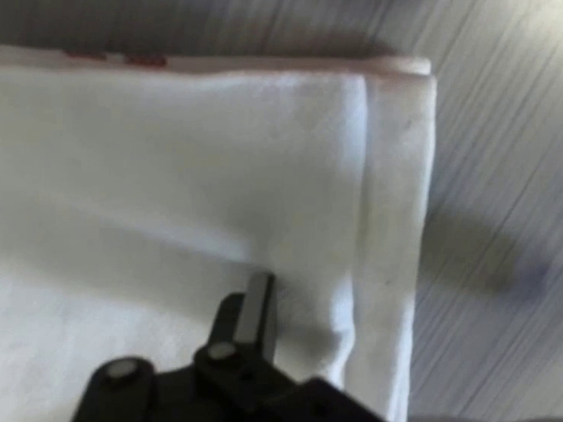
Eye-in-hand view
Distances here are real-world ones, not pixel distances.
Q: What is the distance between the spot at [227, 392] and the spot at [543, 392], measured point to point?
A: Somewhere around 11.5 cm.
Q: Locate the white towel and estimate the distance from the camera (centimeters). (Use NOT_FOUND if it's out of view.)
A: [60, 169], 14.4 cm
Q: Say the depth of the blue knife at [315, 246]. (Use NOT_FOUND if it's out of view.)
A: NOT_FOUND
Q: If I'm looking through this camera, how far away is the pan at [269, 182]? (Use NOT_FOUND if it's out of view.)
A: NOT_FOUND
